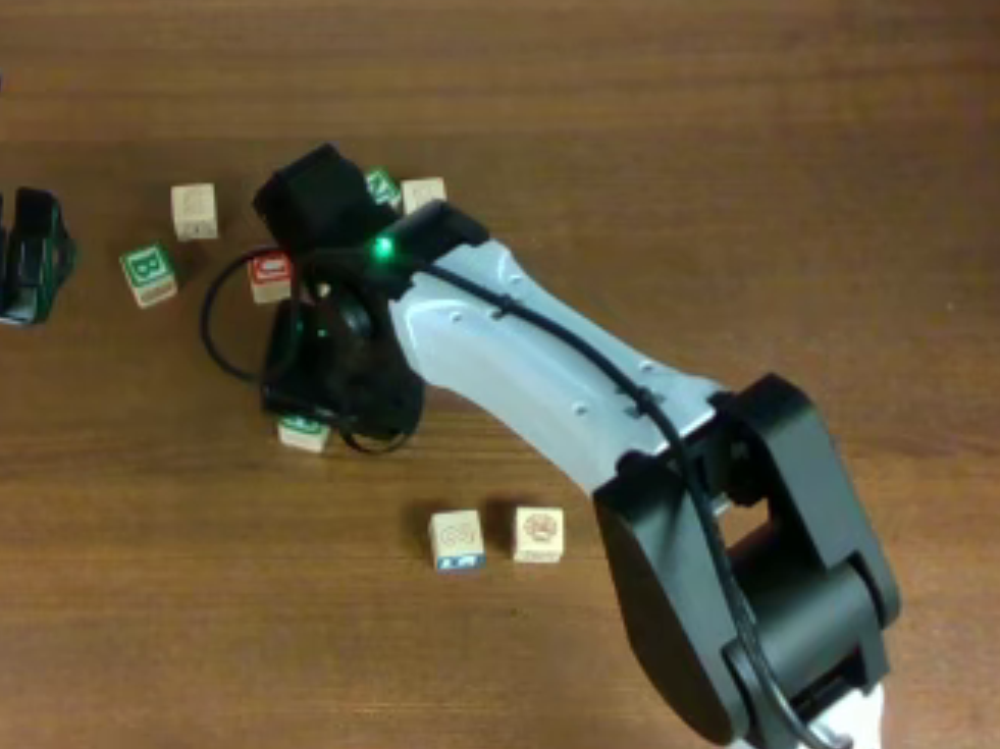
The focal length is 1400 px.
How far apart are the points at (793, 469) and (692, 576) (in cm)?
5.8
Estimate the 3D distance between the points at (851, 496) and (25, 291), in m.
0.393
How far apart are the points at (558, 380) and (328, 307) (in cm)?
15.5
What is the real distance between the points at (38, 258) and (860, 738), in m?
0.435
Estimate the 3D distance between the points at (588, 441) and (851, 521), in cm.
10.6
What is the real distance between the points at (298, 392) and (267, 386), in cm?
1.9
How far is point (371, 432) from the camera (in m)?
0.878
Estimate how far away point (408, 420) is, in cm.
86.5
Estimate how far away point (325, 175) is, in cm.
75.9
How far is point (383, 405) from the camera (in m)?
0.863
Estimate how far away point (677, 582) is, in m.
0.524
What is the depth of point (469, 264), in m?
0.667
